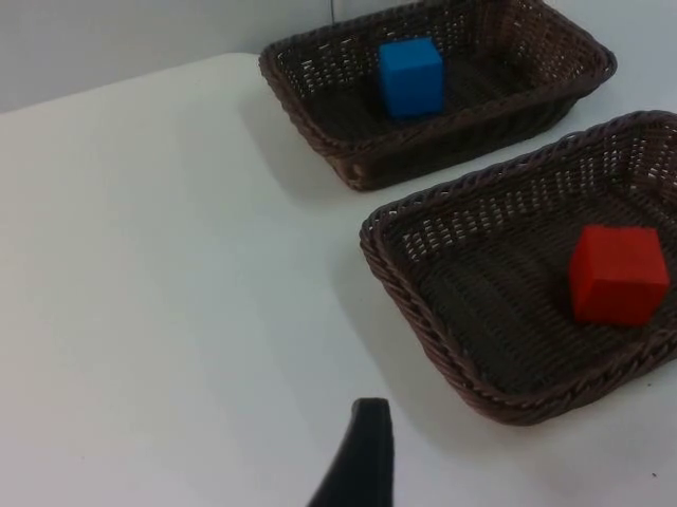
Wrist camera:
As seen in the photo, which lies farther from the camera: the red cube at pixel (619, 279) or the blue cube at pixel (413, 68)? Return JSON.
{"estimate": "blue cube"}

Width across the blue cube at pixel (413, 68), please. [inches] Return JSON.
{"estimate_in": 2.2}

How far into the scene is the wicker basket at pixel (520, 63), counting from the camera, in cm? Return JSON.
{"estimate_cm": 66.8}

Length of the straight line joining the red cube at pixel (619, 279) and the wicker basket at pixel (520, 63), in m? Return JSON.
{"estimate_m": 0.323}

